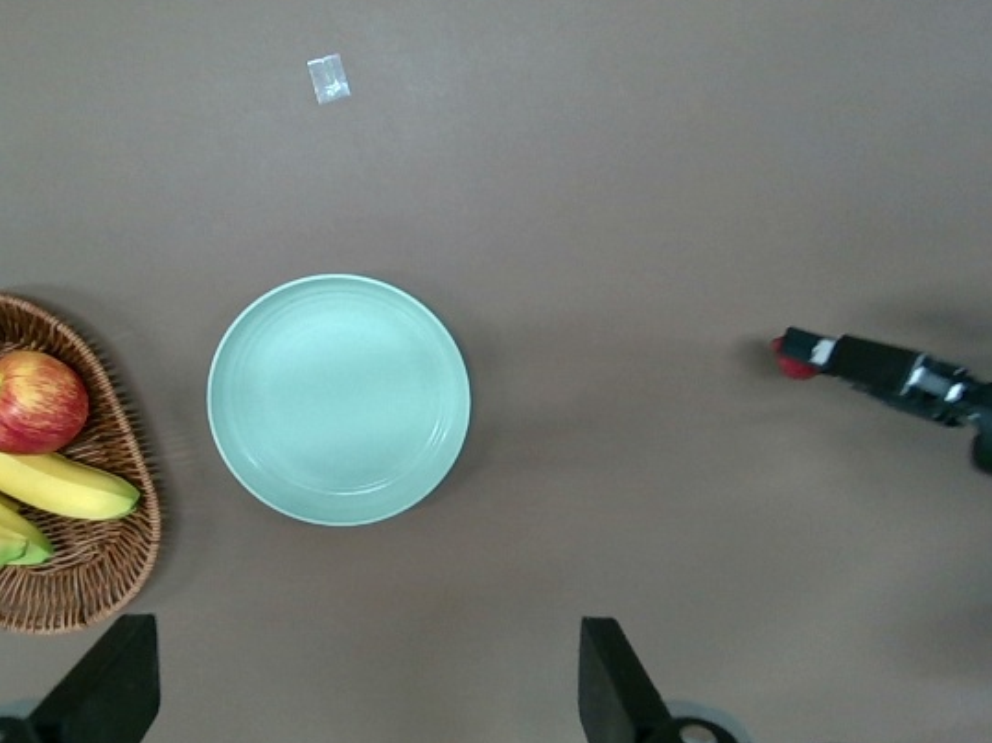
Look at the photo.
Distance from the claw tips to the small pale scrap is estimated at 17 in.
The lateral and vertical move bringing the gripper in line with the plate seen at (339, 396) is 2 in left and 0 in up.
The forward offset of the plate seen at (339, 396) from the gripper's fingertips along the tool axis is 15 in.
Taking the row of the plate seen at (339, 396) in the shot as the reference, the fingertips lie below it.
